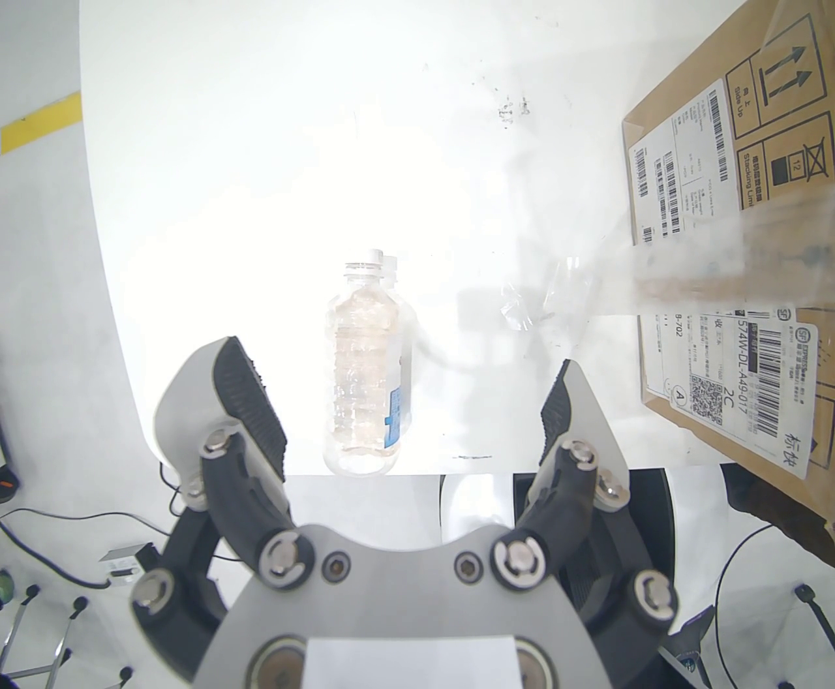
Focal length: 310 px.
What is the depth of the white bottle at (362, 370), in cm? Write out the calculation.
Physical span ≈ 18.1 cm
Opposite edges: (361, 475), (365, 252)
Span in pixels = √((365 - 361)² + (475 - 252)²) = 223 px
Distance from the camera = focal length · physical span / span in pixels = 310 · 18.1 / 223 = 25.2 cm
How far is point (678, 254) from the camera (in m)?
0.201
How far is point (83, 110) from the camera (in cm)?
28.0
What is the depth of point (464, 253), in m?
0.267
